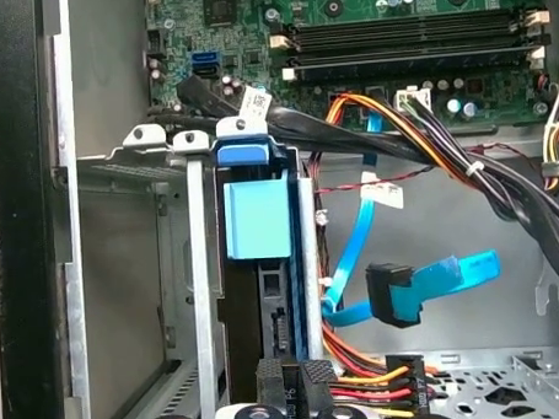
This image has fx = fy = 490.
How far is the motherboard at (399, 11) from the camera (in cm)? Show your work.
Real size ≈ 24.2 cm
Edges: (146, 11), (546, 11)
Size in the image = 546 - 146 = 400 px
Depth = focal length * real size / size in the image = 490 * 24.2 / 400 = 29.6 cm
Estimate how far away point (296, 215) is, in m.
0.18
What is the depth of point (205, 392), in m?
0.17
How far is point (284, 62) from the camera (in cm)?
29.0
